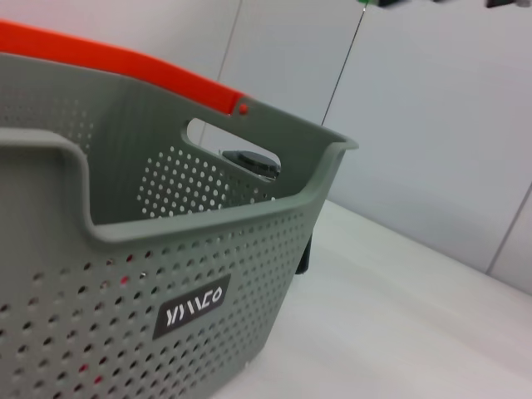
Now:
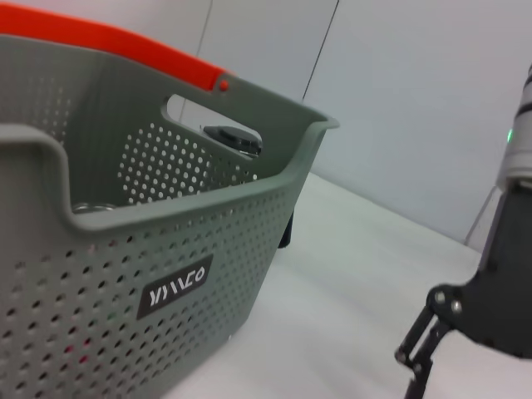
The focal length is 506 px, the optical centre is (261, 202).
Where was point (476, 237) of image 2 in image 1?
[500, 266]
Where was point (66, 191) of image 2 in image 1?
[86, 201]
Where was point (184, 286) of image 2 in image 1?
[201, 306]
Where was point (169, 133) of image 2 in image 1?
[189, 156]
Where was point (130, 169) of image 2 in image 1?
[149, 192]
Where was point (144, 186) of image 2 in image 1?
[162, 209]
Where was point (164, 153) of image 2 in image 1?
[183, 176]
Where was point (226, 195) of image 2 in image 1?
[246, 213]
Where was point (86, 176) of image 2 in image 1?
[106, 199]
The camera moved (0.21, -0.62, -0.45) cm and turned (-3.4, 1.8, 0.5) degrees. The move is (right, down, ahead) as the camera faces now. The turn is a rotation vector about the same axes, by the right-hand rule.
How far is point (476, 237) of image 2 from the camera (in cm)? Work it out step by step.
Match in image 1: (500, 266)
Lens distortion: small
Corrected for the turn = (500, 266) rotated by (3.4, -1.8, -0.5) degrees = (480, 233)
Shift in x = 480 - 476 = 4 px, too small to triangulate
Depth ≈ 87.3 cm
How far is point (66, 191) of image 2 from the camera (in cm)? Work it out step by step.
Match in image 1: (86, 201)
Lens distortion: small
Corrected for the turn = (86, 201) rotated by (3.4, -1.8, -0.5) degrees = (68, 172)
Shift in y = 172 - 191 = -19 px
Pixels from centre = 172 - 202 = -30 px
Depth = (focal length · move down - pixels from centre · move ahead) / shift = (506 · (-0.62) - (-30) · (-0.45)) / (-19) = (-313.72 - 13.5) / (-19) = -327.22 / (-19) = 17.2 cm
